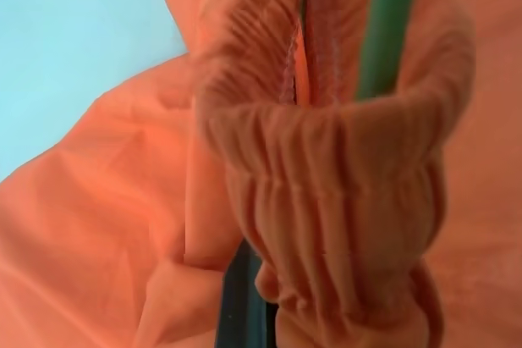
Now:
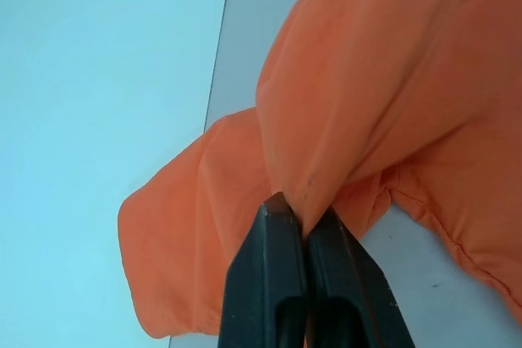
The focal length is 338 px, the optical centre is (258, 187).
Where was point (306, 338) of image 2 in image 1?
on the gripper
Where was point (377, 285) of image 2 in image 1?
on the gripper
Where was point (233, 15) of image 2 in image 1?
out of view
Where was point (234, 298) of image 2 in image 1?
on the gripper
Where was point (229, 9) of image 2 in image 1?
out of view
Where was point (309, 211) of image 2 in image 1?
moved
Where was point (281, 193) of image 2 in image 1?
moved
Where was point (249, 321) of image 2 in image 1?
on the gripper
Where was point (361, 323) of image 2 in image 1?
on the gripper
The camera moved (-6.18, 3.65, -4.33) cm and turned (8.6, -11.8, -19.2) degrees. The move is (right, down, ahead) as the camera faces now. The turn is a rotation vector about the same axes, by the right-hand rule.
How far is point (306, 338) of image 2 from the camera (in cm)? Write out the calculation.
In image 1: it moves with the camera, so can't triangulate
Estimated depth ≈ 6.8 cm
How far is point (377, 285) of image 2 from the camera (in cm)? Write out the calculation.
In image 1: it moves with the camera, so can't triangulate
Estimated depth ≈ 6.6 cm
